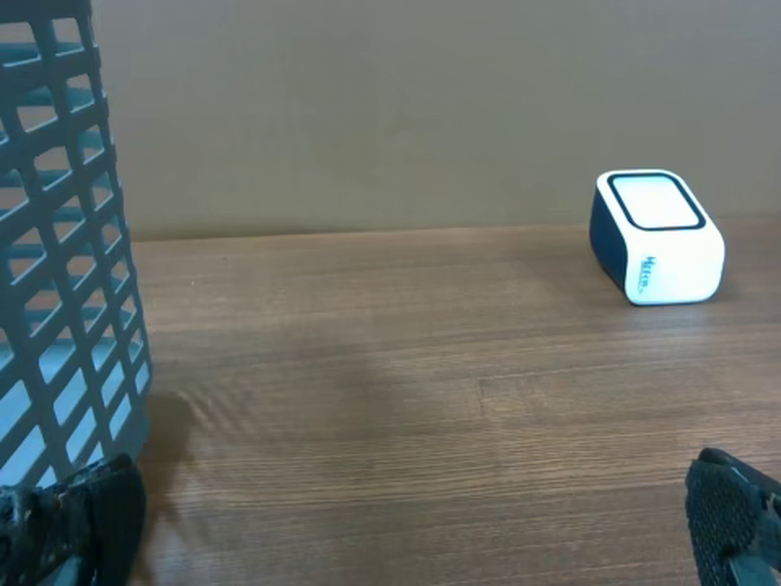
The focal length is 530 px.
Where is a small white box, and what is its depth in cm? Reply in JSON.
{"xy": [656, 241], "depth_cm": 44.9}
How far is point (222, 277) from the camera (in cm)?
52.6
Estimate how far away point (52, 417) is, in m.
0.222
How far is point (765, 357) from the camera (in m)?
0.404
